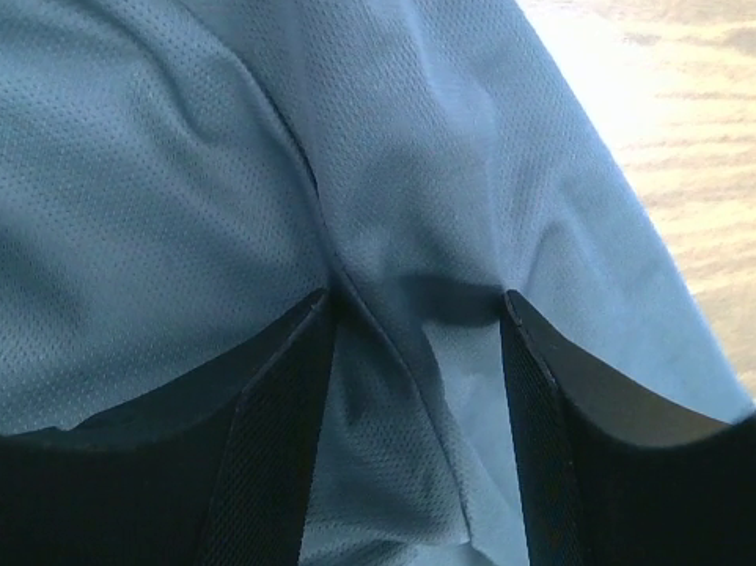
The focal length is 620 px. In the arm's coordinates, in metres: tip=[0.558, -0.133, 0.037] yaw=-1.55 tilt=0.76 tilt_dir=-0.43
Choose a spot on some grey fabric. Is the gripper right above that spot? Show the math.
Grey fabric: pixel (241, 76)
Going straight down, the gripper lands at: (405, 295)
Gap right in the picture ≈ -0.036 m
Gap up in the picture ≈ 0.054 m
Picture right, in the arm's axes = (cos(yaw), sin(yaw)) = (cos(-1.55), sin(-1.55)) = (0.021, -1.000)
Picture up, in the arm's axes = (-sin(yaw), cos(yaw)) = (1.000, 0.021)
Move = gap right · picture right + gap up · picture up = -0.036 · (0.021, -1.000) + 0.054 · (1.000, 0.021) = (0.053, 0.037) m
New position = tip + move = (0.558, -0.133) + (0.053, 0.037) = (0.611, -0.096) m
Length of the move = √(0.053² + 0.037²) = 0.065 m
Lined up (within 0.02 m)? 0.065 ≥ 0.02, so no
